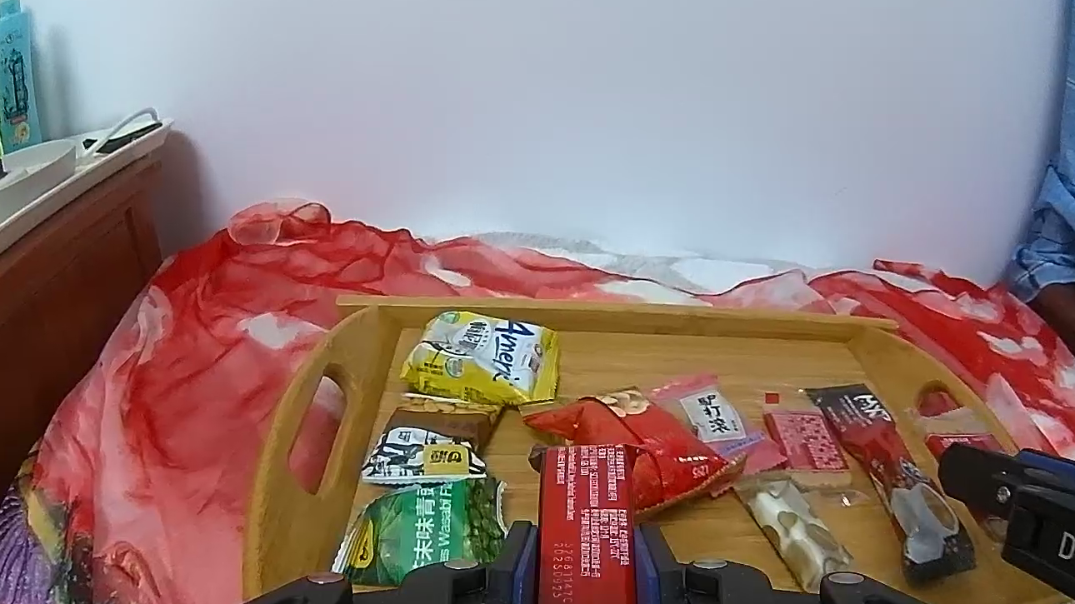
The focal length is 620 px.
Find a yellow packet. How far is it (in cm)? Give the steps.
Location: (480, 356)
Edge pixels: (415, 347), (557, 372)
Span in pixels = sqrt((557 - 415)**2 + (372 - 347)**2) = 144 px
Physical span ~ 7.8 cm
Distance from the camera = focal length * physical span / span in pixels = 620 * 7.8 / 144 = 33.6 cm
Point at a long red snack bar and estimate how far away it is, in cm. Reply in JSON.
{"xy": [584, 502], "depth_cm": 14.4}
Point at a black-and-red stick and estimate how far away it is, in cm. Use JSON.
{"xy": [893, 477], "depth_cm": 27.3}
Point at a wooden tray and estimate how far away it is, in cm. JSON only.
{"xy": [617, 315], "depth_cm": 38.7}
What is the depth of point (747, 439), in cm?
28.6
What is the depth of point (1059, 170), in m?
0.525
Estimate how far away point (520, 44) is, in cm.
49.9
